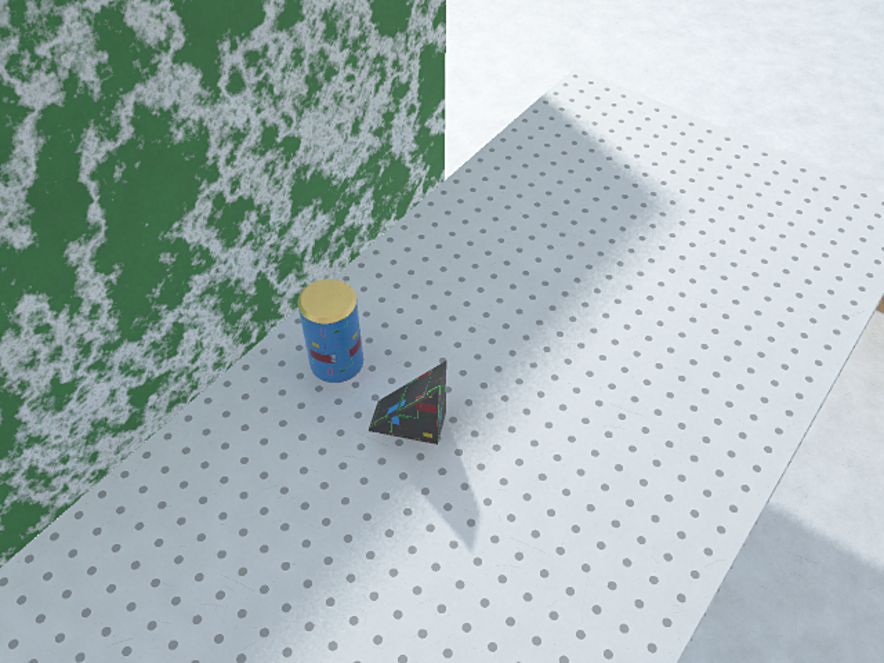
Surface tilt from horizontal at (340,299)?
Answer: 0 degrees
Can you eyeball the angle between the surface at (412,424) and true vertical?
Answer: 0 degrees
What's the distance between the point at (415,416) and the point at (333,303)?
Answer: 155 millimeters
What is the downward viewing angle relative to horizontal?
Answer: 51 degrees
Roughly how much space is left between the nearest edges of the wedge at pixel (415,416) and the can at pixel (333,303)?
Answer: 44 millimeters
